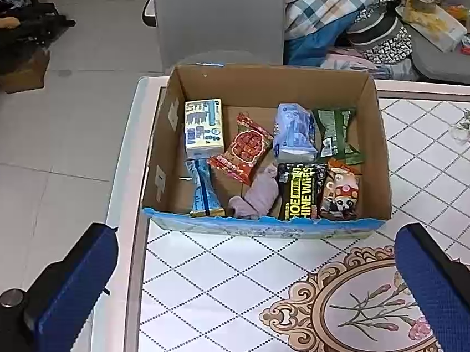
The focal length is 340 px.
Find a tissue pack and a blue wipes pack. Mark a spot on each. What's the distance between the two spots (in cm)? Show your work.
Tissue pack: at (203, 128), depth: about 53.9 cm
Blue wipes pack: at (295, 132), depth: about 52.9 cm
Offset in the image plane: about 14.5 cm
Depth offset = 53.9 - 52.9 = 1.0 cm
Total distance = sqrt(offset in the image plane^2 + depth offset^2) = sqrt(14.5^2 + 1.0^2) = 14.5 cm
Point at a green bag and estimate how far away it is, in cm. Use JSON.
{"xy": [335, 132], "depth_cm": 52.7}
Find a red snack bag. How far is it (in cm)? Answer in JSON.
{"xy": [246, 146], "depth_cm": 54.6}
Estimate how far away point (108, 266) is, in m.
0.095
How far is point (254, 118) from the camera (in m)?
0.604
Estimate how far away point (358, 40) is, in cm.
113.4
